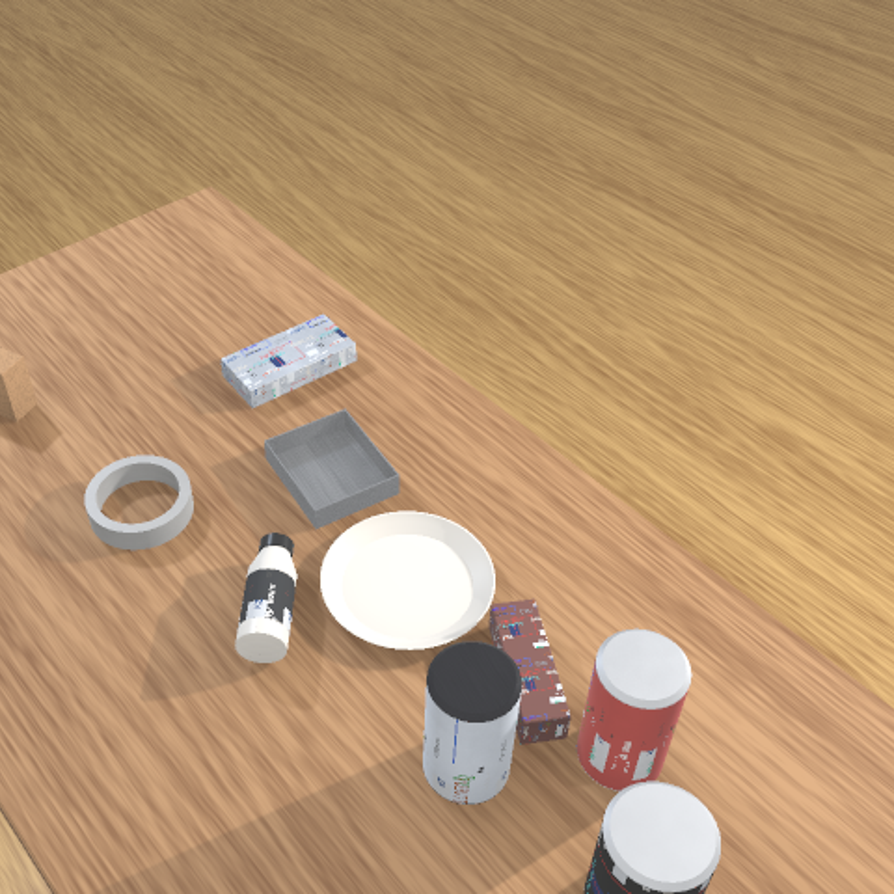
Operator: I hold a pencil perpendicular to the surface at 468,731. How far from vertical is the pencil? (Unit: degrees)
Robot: 89 degrees.
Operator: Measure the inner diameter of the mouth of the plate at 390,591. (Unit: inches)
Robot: 5.8 inches.
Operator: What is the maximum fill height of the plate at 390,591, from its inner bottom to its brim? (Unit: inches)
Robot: 0.4 inches.
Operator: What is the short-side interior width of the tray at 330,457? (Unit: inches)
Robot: 3.4 inches.
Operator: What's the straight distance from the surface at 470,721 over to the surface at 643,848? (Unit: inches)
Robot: 5.3 inches.
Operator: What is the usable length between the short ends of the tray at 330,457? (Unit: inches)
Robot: 4.0 inches.
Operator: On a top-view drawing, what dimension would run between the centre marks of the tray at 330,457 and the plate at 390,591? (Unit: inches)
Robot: 5.9 inches.
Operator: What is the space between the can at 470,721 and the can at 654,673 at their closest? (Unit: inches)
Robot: 2.1 inches.
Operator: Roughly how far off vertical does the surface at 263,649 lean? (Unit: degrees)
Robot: 0 degrees.
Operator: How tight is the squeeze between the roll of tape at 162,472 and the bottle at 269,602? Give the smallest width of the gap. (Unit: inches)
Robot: 3.2 inches.
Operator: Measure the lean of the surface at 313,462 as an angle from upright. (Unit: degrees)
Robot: 90 degrees.
